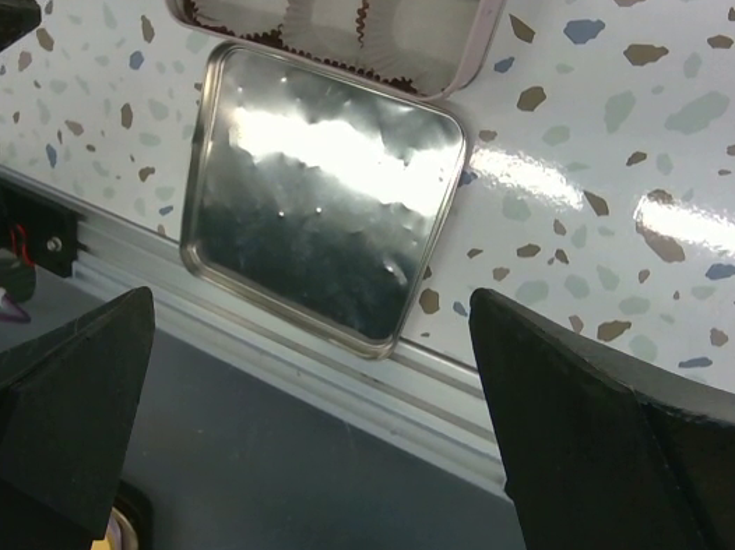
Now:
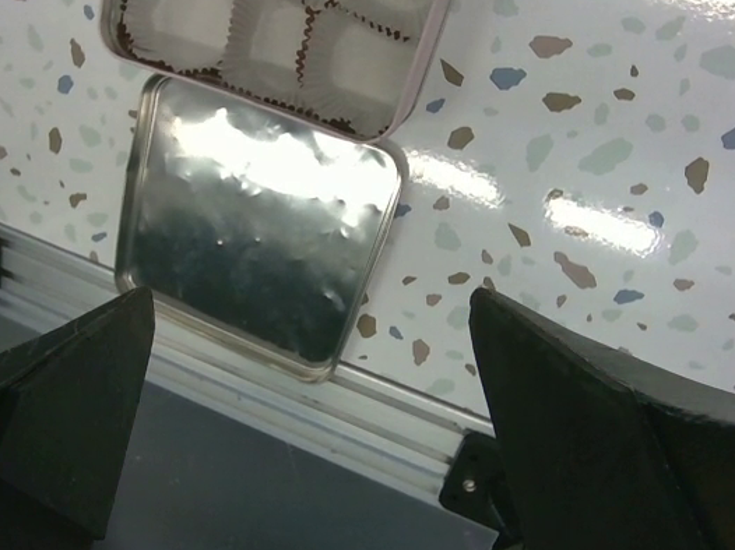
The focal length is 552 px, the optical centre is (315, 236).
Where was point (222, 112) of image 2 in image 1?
[285, 81]
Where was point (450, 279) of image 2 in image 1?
[519, 252]
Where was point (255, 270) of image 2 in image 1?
[315, 242]
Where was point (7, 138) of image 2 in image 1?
[84, 116]
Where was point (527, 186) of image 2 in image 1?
[606, 149]
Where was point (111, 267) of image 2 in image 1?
[176, 240]
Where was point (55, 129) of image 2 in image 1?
[126, 104]
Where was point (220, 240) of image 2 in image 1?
[281, 212]
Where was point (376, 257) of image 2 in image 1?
[439, 228]
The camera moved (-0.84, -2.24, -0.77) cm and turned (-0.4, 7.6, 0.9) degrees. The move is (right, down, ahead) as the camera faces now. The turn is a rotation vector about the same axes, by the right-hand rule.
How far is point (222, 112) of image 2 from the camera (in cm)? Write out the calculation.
In image 1: (285, 81)
Lens distortion: small
Corrected for the turn = (285, 81) rotated by (0.4, -7.6, -0.9) degrees = (208, 75)
Disparity in y = 75 - 112 = -37 px
Pixels from centre = 75 - 236 = -161 px
Depth = (focal length * move down - pixels from centre * move ahead) / disparity = (552 * (-2.24) - (-161) * (-0.77)) / (-37) = (-1236.48 - 123.97) / (-37) = -1360.45 / (-37) = 36.8 cm
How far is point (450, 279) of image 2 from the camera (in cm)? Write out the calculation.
In image 1: (519, 252)
Lens distortion: small
Corrected for the turn = (519, 252) rotated by (0.4, -7.6, -0.9) degrees = (439, 245)
Disparity in y = 245 - 279 = -34 px
Pixels from centre = 245 - 236 = 9 px
Depth = (focal length * move down - pixels from centre * move ahead) / disparity = (552 * (-2.24) - 9 * (-0.77)) / (-34) = (-1236.48 - (-6.93)) / (-34) = -1229.55 / (-34) = 36.2 cm
